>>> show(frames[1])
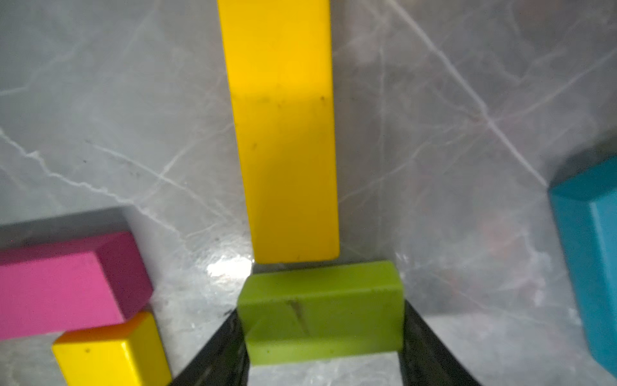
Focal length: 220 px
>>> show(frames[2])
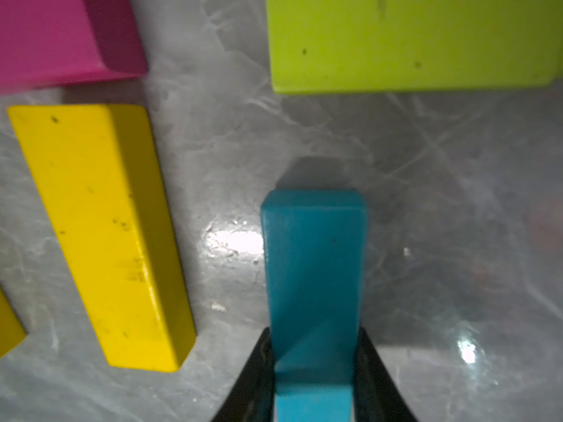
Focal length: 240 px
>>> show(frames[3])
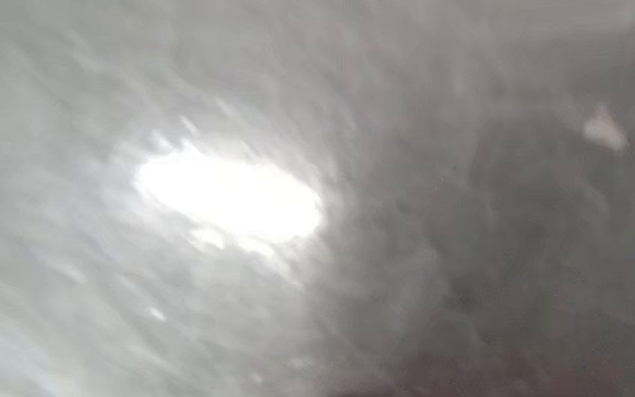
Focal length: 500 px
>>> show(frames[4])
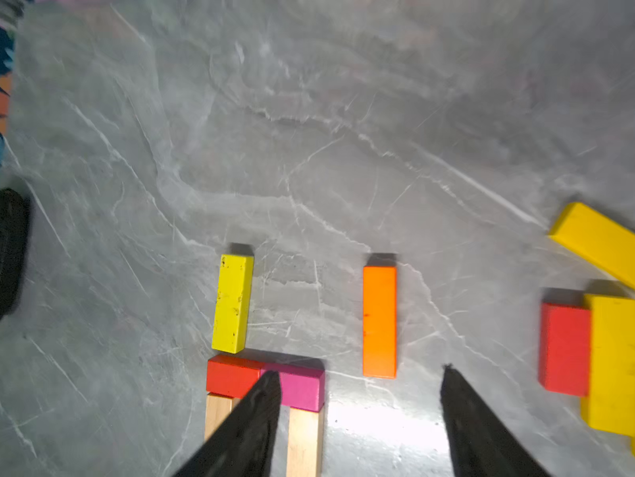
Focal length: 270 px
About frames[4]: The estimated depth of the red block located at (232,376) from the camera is 272 millimeters.
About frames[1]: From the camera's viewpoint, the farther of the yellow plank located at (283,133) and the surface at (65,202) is the surface at (65,202).
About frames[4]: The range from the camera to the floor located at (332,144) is 264 millimeters.
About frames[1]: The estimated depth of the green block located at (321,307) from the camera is 76 millimeters.
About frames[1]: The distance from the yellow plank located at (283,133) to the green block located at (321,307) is 56 millimeters.
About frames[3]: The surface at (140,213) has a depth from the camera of 83 millimeters.
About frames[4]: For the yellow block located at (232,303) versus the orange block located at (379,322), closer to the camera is the orange block.
